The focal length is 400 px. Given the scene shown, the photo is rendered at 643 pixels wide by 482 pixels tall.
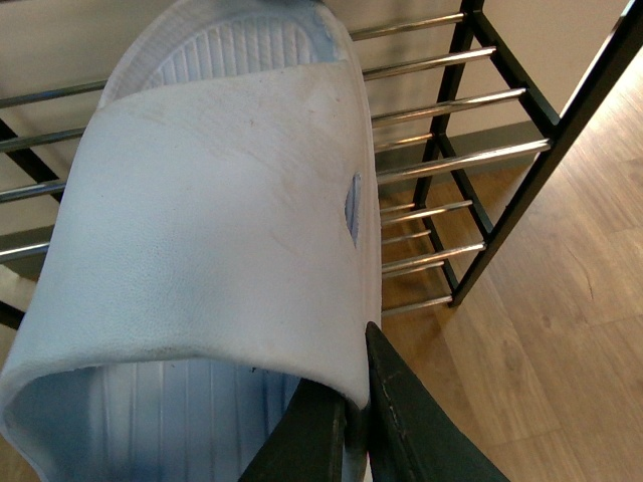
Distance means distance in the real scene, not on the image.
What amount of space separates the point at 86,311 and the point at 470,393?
2.003 ft

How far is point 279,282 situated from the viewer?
7.1 centimetres

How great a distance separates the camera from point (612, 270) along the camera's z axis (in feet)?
2.13

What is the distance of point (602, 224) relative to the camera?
69.0cm

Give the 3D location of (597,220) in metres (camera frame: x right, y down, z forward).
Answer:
(0.483, -0.044, 0.695)

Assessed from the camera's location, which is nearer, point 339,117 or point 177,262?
point 177,262

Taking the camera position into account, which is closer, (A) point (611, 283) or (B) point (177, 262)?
(B) point (177, 262)

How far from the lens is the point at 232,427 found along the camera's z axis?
0.12 metres

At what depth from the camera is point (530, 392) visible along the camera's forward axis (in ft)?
1.89

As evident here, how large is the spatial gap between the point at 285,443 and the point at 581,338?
68.5 centimetres

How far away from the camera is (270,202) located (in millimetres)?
78

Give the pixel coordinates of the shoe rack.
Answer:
(452, 161)

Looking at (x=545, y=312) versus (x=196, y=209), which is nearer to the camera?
(x=196, y=209)

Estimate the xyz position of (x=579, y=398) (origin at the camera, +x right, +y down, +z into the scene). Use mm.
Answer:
(369, 219, 568)

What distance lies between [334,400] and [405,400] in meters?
0.01

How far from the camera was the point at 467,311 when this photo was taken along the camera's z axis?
637 millimetres

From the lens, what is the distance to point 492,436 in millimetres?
554
